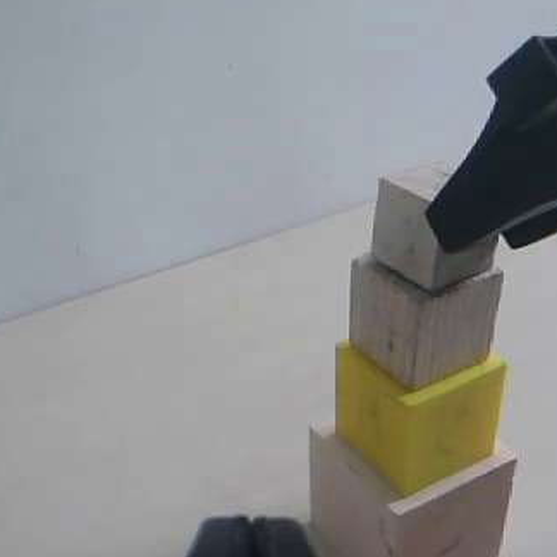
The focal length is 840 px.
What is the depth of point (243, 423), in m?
0.545
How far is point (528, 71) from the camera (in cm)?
27.2
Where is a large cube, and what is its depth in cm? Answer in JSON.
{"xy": [411, 516], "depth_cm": 38.7}
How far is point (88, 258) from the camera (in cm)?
65.4
